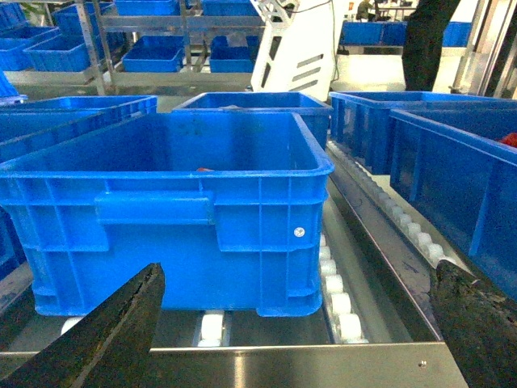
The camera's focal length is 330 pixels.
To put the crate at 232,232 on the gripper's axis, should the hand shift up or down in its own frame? down
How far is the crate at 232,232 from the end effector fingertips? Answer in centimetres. 20.7
